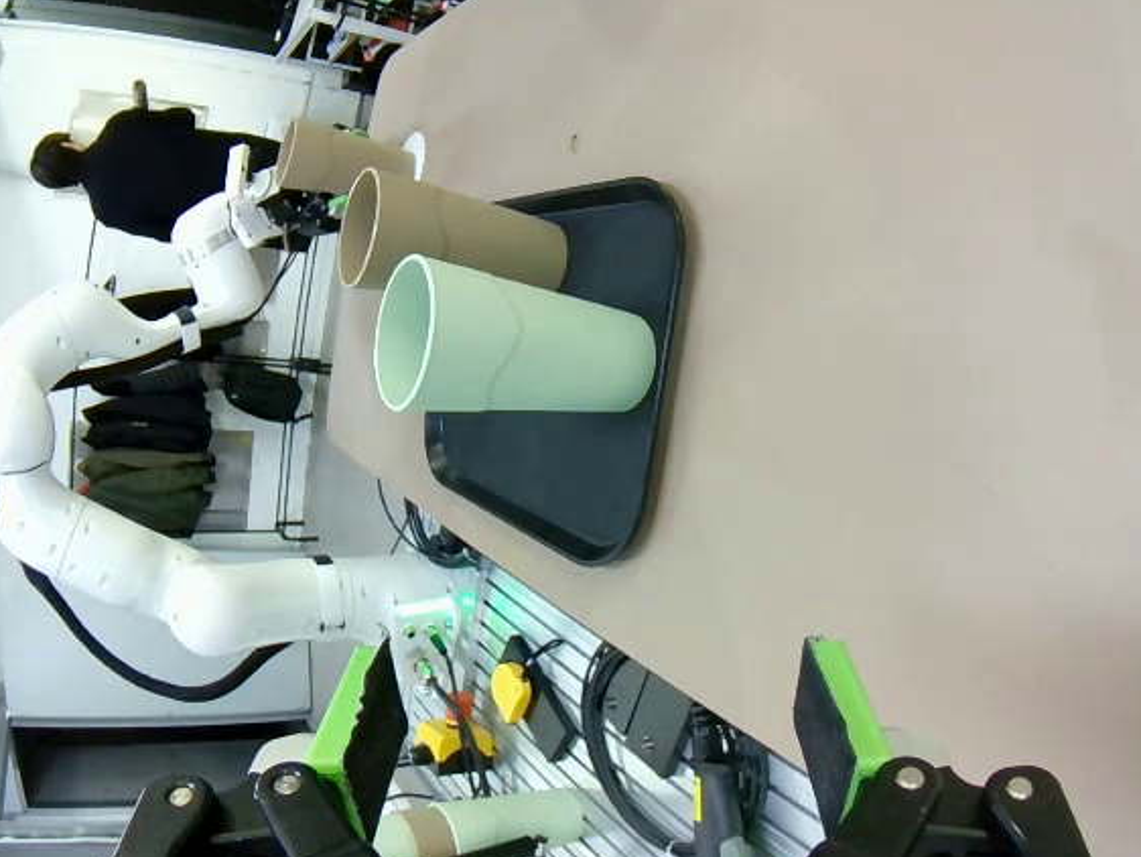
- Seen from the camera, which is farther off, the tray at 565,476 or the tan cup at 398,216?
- It's the tray.
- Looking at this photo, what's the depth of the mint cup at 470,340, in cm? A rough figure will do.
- It's roughly 38 centimeters from the lens.
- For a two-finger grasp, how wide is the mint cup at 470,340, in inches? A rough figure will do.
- Looks like 3 inches.
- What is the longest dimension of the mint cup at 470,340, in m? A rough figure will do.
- Roughly 0.17 meters.
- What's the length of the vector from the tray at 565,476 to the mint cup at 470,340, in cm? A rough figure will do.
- ~19 centimeters
